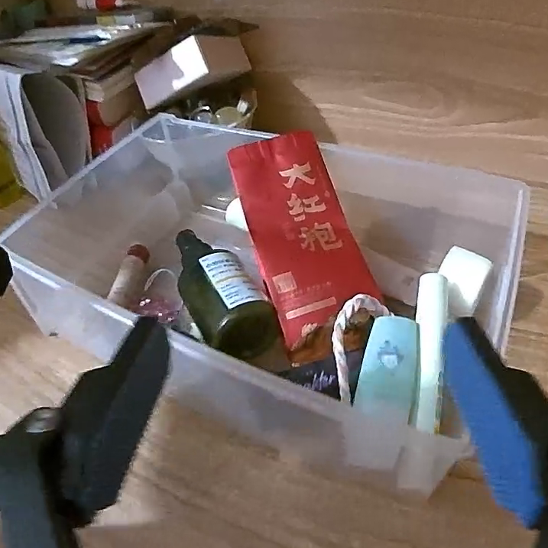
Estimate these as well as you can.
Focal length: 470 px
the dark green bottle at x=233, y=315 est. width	3.8 centimeters.
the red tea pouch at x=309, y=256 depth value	25.2 centimeters.
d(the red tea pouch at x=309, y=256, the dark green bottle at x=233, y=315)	5.3 centimeters.
